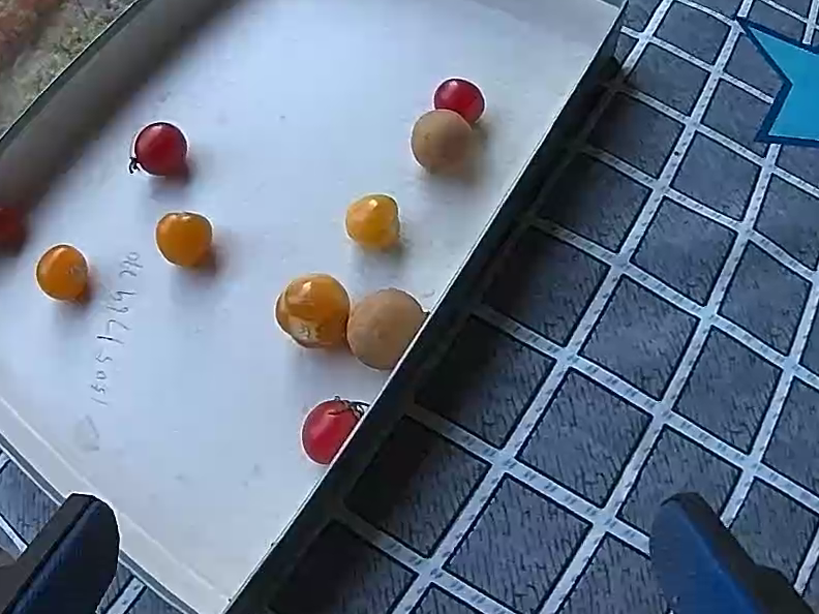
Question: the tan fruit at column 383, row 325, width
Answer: Close to 2.2 cm.

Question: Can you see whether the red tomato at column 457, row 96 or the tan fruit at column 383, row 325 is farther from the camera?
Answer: It would be the red tomato.

